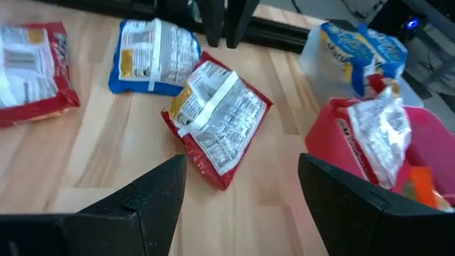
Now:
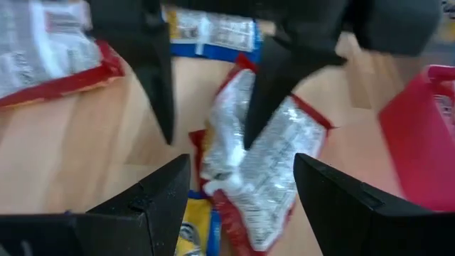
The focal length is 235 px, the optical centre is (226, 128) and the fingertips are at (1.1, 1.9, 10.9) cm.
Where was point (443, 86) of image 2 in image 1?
[339, 112]
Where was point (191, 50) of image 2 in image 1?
[144, 86]
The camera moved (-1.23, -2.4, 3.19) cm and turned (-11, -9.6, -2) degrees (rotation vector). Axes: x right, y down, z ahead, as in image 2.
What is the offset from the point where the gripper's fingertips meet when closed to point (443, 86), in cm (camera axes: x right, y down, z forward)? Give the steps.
Same point in image 1: (339, 112)
Lens distortion: small
With the camera's turn undone = (339, 112) rotated by (11, 9.6, 2) degrees = (399, 66)
Disparity in x = 399 - 443 = -44 px
Pixels from centre = 399 - 226 = 173 px
Depth = (focal length × move right - pixels from centre × move ahead) / disparity = (235 × (-1.23) - 173 × 3.19) / (-44) = (-289.05 - 551.87) / (-44) = -840.92 / (-44) = 19.1 cm
Right of the camera ≈ 18.0 cm
Down from the camera ≈ -3.4 cm
From the fingertips = (right, down, depth) - fingertips = (18.0, -3.4, 19.1) - (1.1, 1.9, 10.9) = (16.9, -5.3, 8.2) cm
Between the fingers? no
